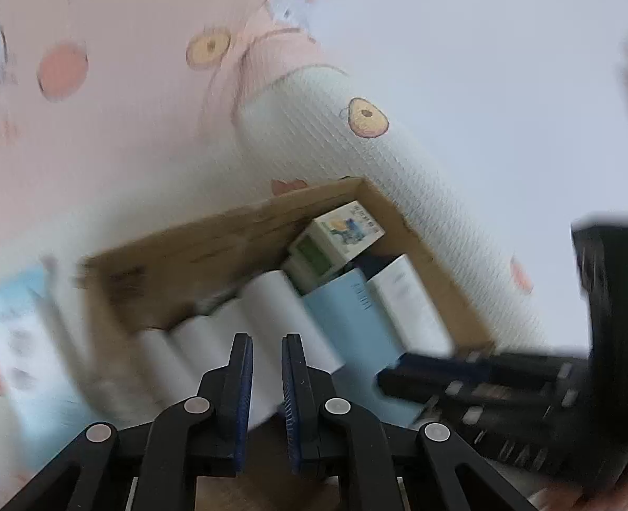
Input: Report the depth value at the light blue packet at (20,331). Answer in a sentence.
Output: The depth of the light blue packet at (20,331) is 18 cm.
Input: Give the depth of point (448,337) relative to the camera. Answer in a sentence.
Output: The camera's distance to point (448,337) comes out to 28 cm.
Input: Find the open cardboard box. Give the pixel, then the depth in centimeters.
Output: (425,256), 30 cm
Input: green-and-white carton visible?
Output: yes
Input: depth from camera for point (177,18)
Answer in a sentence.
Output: The distance between the lens and point (177,18) is 34 cm.
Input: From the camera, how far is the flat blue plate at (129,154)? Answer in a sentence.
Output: There isn't a flat blue plate in this view.
